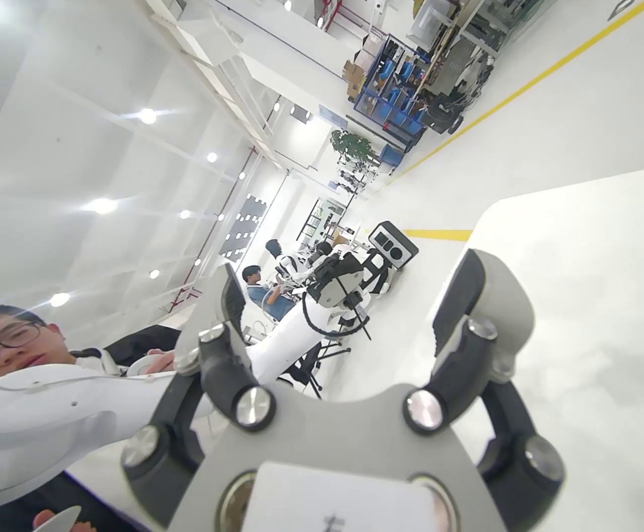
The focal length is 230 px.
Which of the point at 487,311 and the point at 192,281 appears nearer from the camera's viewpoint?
the point at 487,311

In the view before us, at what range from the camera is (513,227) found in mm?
459

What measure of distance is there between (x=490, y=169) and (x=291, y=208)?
646.1cm

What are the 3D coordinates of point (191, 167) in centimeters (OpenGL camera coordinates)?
(-374.6, 202.9, -558.9)

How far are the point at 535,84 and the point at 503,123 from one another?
0.337 m

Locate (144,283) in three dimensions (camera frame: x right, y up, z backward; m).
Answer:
(-5.217, -0.925, -5.931)

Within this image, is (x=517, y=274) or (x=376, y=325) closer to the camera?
(x=517, y=274)

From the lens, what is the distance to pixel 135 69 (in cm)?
368.3

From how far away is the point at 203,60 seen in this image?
418.9 cm

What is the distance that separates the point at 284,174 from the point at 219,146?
6.674 ft

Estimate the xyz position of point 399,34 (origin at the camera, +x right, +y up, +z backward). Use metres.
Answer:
(1.113, 4.132, -4.323)

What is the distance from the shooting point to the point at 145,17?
3.499m

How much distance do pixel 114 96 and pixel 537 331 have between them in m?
5.703

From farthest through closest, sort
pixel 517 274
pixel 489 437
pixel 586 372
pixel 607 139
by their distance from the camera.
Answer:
1. pixel 607 139
2. pixel 517 274
3. pixel 489 437
4. pixel 586 372

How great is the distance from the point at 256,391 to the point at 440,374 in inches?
2.03

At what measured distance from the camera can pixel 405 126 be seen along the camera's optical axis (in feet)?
15.056

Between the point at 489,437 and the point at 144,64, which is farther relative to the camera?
the point at 144,64

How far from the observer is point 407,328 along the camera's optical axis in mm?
1934

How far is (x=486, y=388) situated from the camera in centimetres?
7.2

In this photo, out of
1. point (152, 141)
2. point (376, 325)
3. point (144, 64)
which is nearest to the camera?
point (376, 325)

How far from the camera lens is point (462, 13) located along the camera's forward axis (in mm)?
2825

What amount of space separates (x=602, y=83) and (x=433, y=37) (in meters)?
2.748

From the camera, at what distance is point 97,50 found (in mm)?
3162
